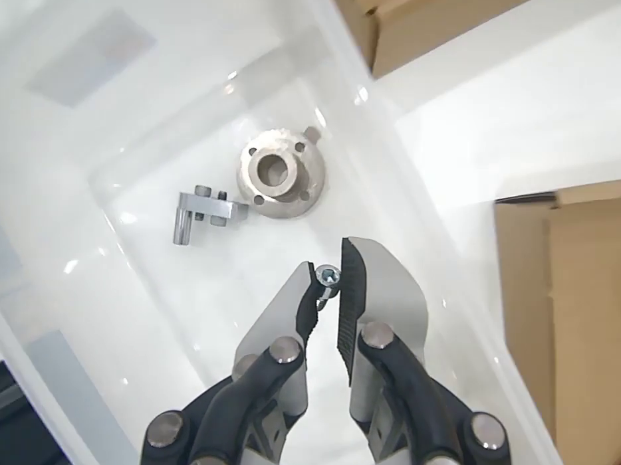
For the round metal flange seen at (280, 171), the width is 0.055 meters.
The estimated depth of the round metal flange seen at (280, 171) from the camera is 0.202 meters.
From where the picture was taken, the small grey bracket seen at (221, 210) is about 0.200 meters away.
